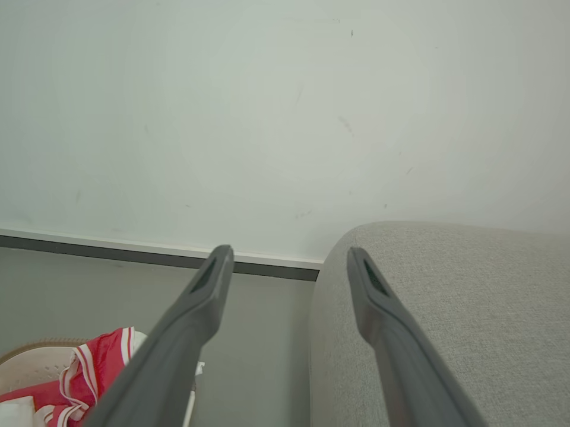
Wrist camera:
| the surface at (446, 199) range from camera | 682 millimeters |
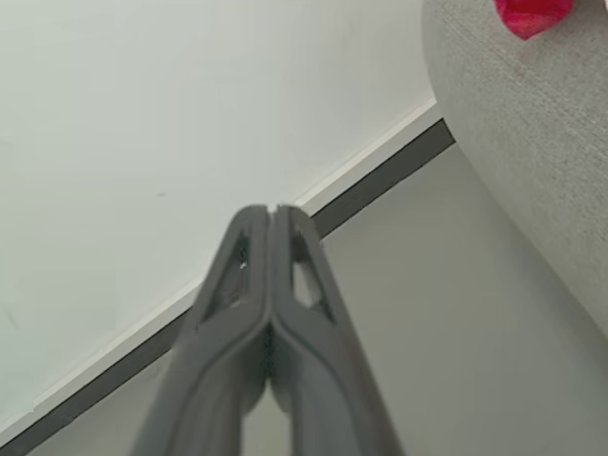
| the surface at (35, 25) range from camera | 607 millimeters |
